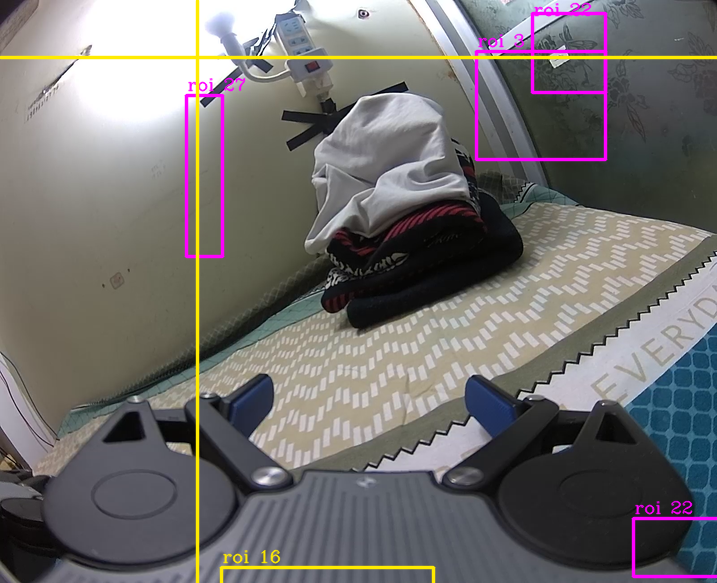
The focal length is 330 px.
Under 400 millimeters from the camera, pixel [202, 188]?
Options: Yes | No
No
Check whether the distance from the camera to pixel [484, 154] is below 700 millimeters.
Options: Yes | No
Yes
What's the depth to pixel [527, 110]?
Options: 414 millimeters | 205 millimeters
414 millimeters
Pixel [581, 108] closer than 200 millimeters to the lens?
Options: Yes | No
No
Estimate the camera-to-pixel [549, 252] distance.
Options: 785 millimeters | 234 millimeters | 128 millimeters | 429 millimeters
234 millimeters
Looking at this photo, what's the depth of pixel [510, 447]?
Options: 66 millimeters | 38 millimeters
66 millimeters
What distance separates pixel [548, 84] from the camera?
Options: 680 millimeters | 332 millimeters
332 millimeters
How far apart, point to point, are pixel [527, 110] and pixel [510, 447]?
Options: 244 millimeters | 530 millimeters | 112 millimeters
530 millimeters
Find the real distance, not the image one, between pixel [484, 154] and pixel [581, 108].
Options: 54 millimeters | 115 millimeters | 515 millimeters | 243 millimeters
243 millimeters
